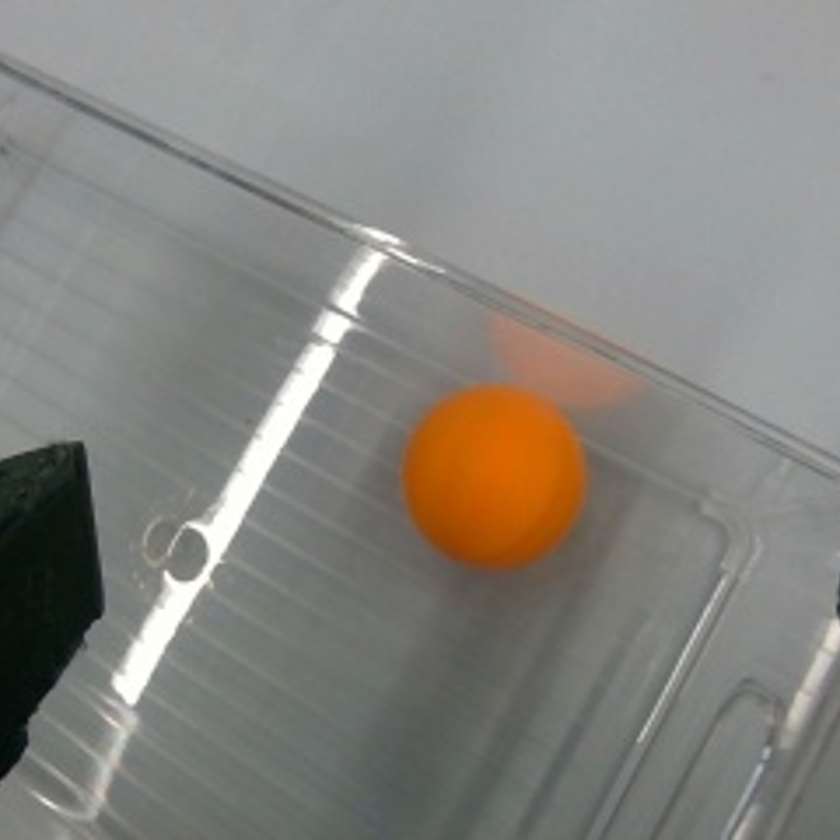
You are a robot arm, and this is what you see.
[INFO] object width the small orange ball seen at (491, 463) (cm): 3.6
[INFO] range to the small orange ball seen at (491, 463) (cm): 14.9
